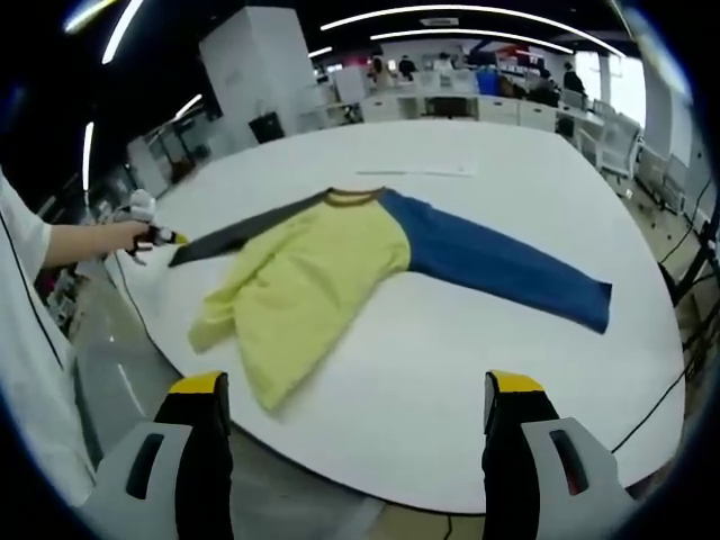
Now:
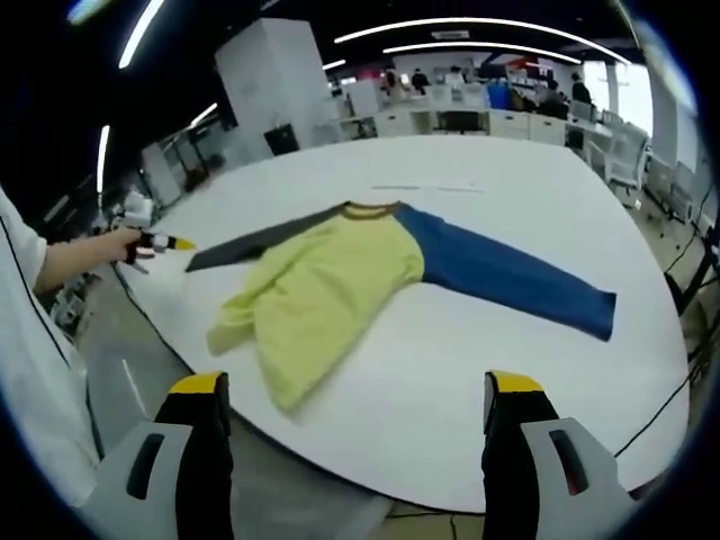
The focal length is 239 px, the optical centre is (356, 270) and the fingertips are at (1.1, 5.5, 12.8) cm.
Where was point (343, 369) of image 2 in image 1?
[327, 365]
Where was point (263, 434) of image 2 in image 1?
[248, 435]
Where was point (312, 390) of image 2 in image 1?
[295, 389]
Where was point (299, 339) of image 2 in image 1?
[281, 334]
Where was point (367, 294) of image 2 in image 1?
[351, 285]
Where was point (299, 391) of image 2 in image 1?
[282, 390]
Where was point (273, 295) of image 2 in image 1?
[255, 288]
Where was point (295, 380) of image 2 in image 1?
[277, 379]
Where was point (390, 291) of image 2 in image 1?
[376, 282]
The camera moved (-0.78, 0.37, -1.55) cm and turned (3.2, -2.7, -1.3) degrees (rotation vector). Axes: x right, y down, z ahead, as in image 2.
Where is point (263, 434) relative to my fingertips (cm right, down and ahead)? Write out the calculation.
In image 1: (248, 435)
Lens distortion: too large to triangulate
Depth ≈ 21.9 cm
Right of the camera ≈ -11.0 cm
Down from the camera ≈ 19.6 cm
Offset = (right, down, depth) − fingertips = (-11.0, 19.6, 21.9) − (1.1, 5.5, 12.8) = (-12.1, 14.1, 9.1) cm
Would closing now pinch that exact spot? no
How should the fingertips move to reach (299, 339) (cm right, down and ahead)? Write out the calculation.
In image 1: (281, 334)
Lens distortion: small
With the camera's turn undone = (281, 334) rotated by (-3.2, 2.7, 1.3) degrees = (291, 346)
Shift in x = 291 − 299 = -8 px, too small to triangulate
Depth ≈ 27.8 cm
Right of the camera ≈ -6.9 cm
Down from the camera ≈ 8.4 cm
Offset = (right, down, depth) − fingertips = (-6.9, 8.4, 27.8) − (1.1, 5.5, 12.8) = (-8.0, 2.9, 15.0) cm
Would closing now pinch that exact spot? no
